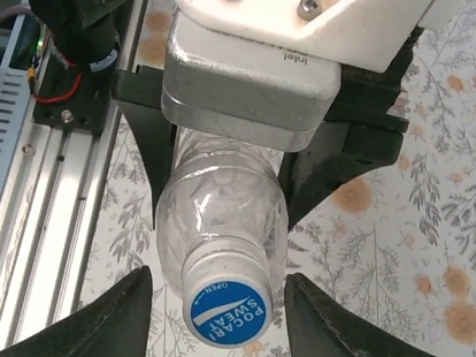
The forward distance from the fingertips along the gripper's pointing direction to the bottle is 34 millimetres.
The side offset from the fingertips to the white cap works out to 3 millimetres right.
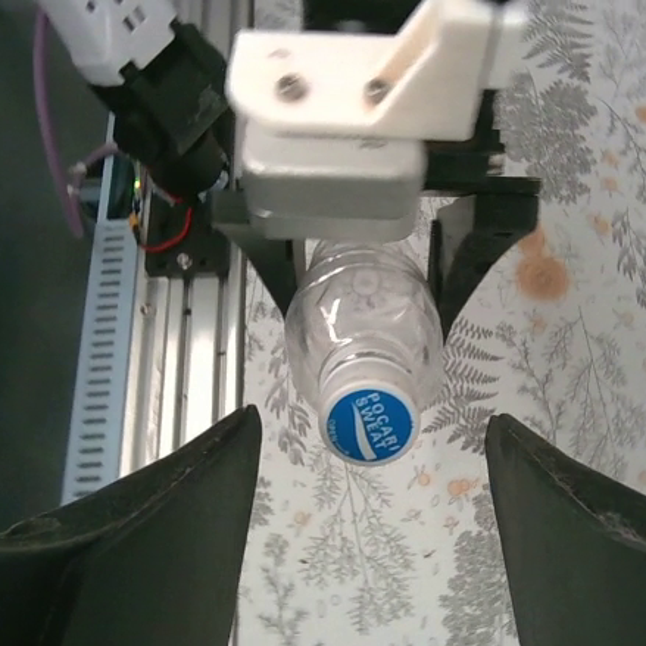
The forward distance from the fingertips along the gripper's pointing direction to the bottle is 52 millimetres.
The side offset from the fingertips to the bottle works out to 4 millimetres left.
